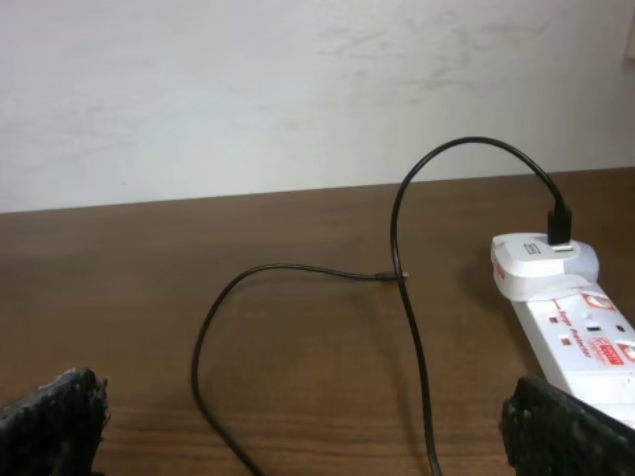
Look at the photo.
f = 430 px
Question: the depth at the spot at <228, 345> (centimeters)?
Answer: 36.4 cm

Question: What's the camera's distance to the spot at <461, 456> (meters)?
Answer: 0.259 m

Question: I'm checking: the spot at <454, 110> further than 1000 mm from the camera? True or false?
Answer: False

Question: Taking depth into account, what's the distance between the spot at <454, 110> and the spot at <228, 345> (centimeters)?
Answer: 41.7 cm

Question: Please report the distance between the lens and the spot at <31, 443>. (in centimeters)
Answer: 7.1 cm

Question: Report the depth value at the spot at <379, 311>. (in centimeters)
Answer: 38.3 cm

